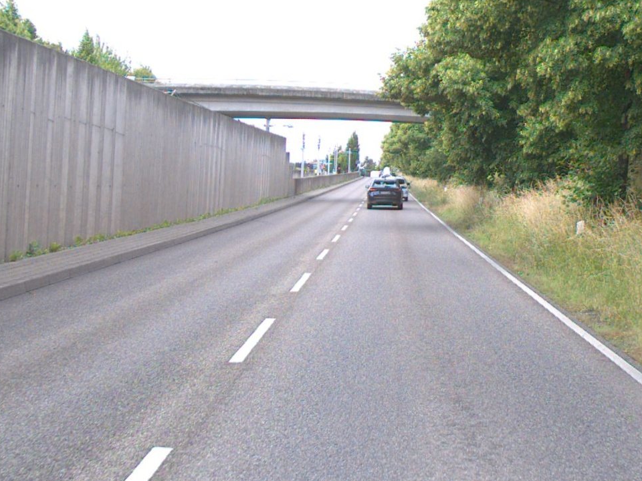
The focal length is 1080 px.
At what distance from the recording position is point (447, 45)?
2153cm

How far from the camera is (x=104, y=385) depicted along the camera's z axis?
328 inches

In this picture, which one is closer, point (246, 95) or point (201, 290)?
point (201, 290)

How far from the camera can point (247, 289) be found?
15584 millimetres

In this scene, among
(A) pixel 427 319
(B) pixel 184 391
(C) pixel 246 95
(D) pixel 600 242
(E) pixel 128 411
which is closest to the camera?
(E) pixel 128 411

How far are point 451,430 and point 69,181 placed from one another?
46.9 ft

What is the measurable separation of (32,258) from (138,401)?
34.6ft

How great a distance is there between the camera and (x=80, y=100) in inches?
799

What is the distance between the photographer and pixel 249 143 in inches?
1771

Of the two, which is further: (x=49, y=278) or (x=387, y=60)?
(x=387, y=60)

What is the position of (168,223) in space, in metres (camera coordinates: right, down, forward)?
(-3.96, -0.43, 28.79)

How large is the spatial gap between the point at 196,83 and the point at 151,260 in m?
47.0

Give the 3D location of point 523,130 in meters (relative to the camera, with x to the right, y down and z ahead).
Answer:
(6.17, -3.19, 32.43)

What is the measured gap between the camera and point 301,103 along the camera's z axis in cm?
6509

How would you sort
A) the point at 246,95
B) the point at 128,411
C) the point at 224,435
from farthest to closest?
the point at 246,95, the point at 128,411, the point at 224,435

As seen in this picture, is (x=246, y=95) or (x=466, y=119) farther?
(x=246, y=95)

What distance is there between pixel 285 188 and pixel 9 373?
53.6m

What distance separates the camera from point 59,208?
63.7 feet

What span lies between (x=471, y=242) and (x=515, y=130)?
678 centimetres

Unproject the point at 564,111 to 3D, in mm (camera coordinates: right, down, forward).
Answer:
(4406, -2229, 19260)

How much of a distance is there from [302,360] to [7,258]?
28.6 ft

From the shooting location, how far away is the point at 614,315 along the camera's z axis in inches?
507

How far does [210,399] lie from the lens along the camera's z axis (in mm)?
7839
